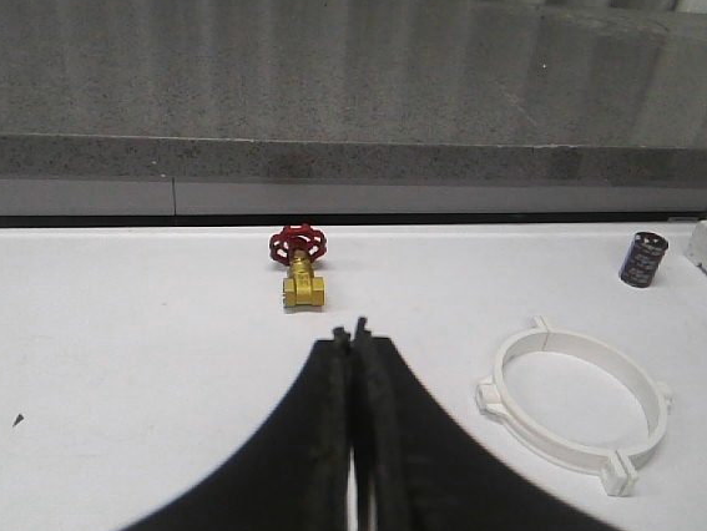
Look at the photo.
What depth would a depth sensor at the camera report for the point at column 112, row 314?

49.6 cm.

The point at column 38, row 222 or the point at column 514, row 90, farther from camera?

The point at column 514, row 90.

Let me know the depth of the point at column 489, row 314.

54.0 cm.

